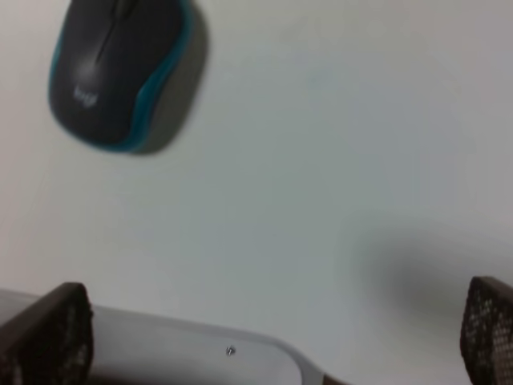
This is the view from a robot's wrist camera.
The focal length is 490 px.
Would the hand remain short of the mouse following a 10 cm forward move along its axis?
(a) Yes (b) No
a
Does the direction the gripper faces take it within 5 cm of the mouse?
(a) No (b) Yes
a
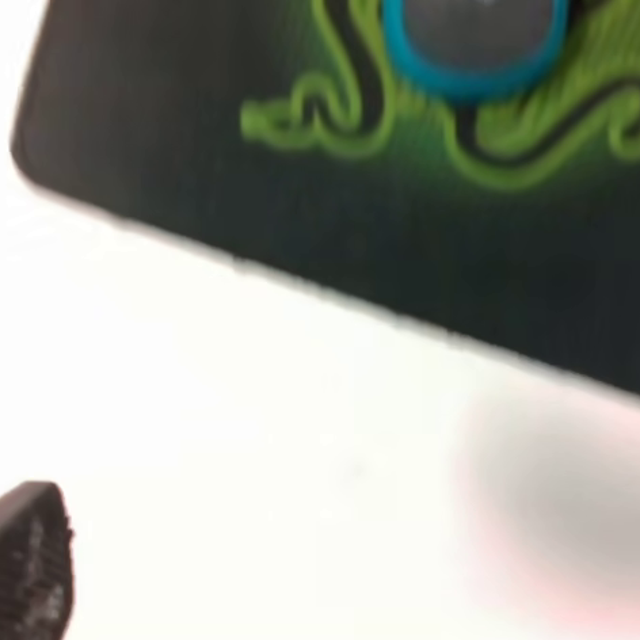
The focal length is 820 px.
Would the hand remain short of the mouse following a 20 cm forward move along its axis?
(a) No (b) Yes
a
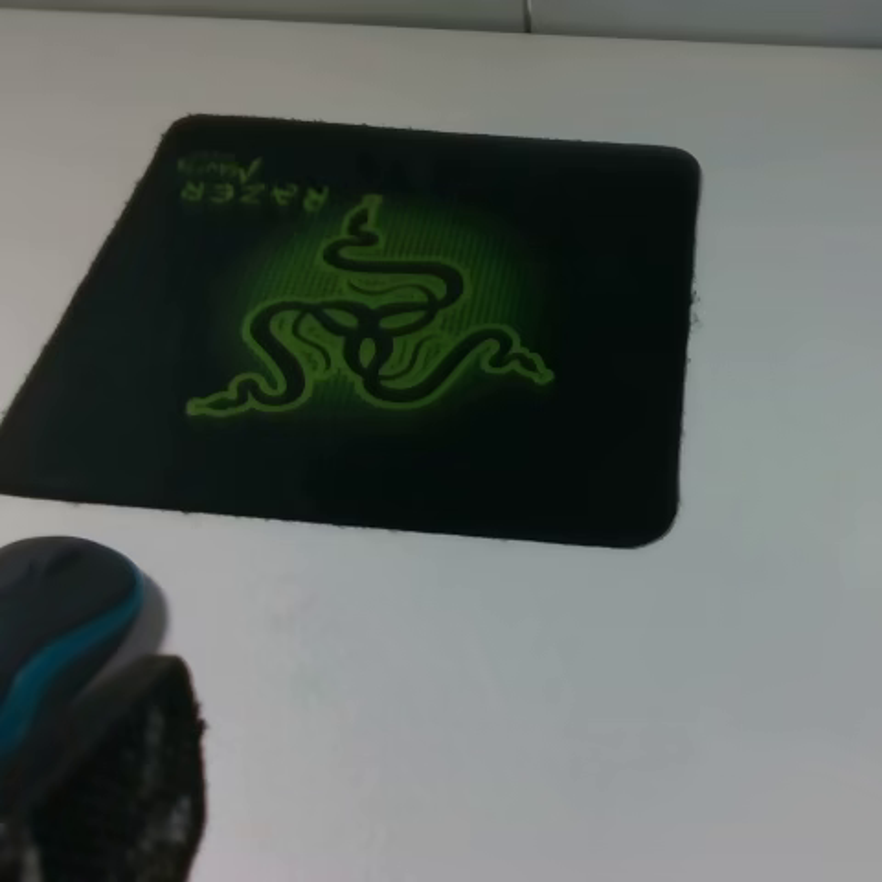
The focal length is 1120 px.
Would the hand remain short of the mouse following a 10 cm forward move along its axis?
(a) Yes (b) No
a
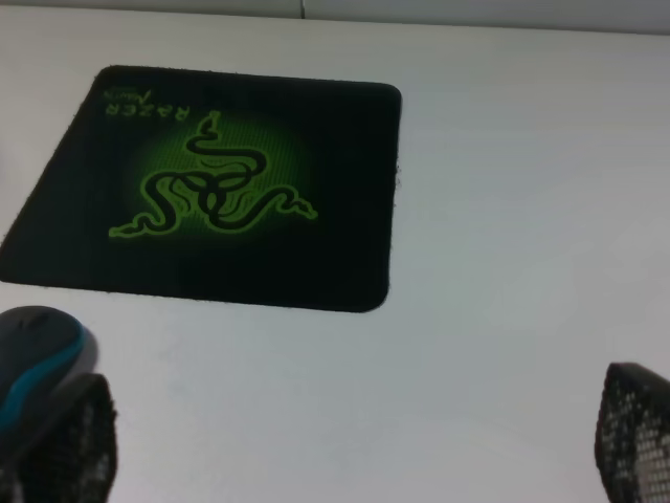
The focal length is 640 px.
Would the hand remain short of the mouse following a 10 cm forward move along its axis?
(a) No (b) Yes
b
